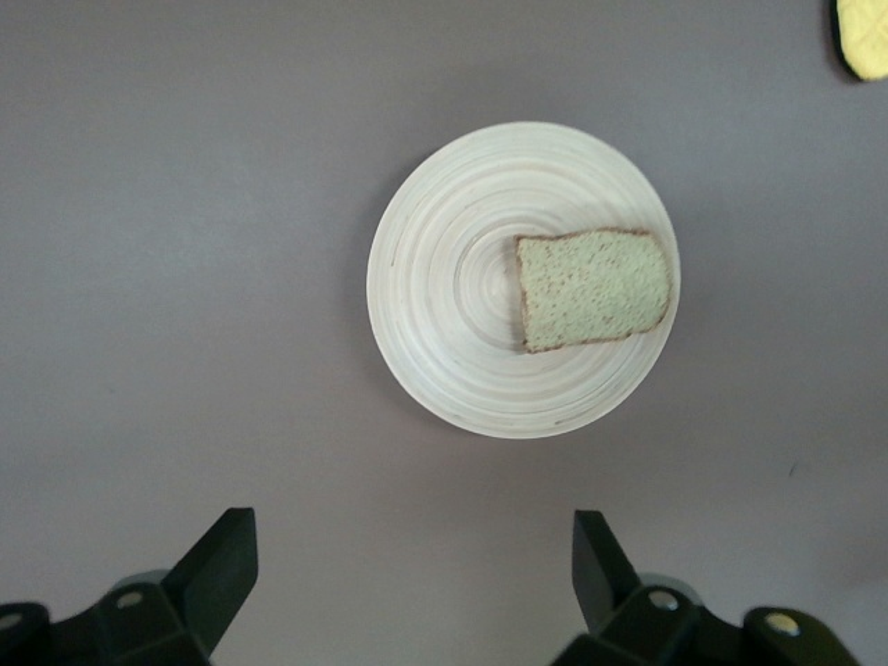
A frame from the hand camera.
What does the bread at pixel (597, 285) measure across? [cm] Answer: 14
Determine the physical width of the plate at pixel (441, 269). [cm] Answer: 30
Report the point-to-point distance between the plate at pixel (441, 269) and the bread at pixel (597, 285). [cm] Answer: 15
